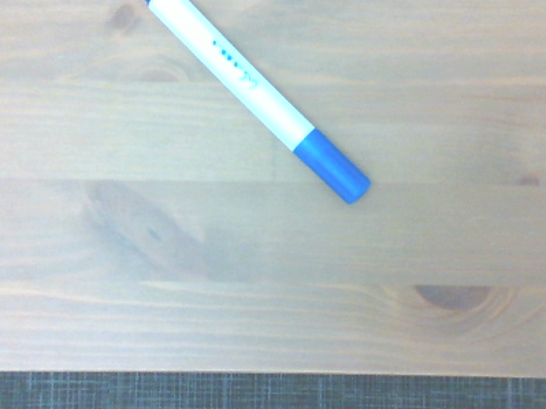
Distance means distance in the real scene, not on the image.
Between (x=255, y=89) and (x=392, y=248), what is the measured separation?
93 millimetres

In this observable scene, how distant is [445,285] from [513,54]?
10.8 centimetres

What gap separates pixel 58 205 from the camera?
371mm

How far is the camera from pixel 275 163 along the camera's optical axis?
1.216ft

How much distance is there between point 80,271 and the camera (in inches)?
14.56

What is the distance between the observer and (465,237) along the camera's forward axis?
368 millimetres

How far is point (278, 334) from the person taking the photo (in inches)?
14.47

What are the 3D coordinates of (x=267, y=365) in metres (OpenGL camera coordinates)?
(-0.002, -0.071, -0.367)

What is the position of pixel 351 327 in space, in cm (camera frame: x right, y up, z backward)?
(3.4, -5.4, -36.7)

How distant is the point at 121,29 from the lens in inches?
14.72

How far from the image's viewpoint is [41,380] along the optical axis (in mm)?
1056

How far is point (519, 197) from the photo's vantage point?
36.8 centimetres

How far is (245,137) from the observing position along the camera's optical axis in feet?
1.219

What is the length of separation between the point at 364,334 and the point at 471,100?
114 millimetres

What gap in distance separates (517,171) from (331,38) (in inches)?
4.00

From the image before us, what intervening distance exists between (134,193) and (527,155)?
0.175 m

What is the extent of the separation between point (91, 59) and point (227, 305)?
0.127m

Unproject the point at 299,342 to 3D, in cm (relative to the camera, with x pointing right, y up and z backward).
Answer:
(1.1, -6.1, -36.7)
